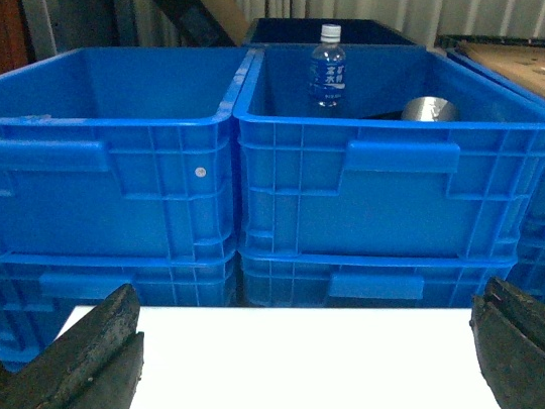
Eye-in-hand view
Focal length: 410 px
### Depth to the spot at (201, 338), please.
16.4 inches

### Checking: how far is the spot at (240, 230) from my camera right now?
18.4 inches

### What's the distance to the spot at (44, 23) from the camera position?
28.7 inches

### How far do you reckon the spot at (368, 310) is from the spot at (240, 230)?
6.6 inches

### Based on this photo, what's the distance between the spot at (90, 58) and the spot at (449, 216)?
24.7 inches

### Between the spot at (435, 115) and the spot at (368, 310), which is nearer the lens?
the spot at (368, 310)

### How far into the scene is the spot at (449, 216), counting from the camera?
16.5 inches

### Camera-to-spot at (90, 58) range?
27.5 inches

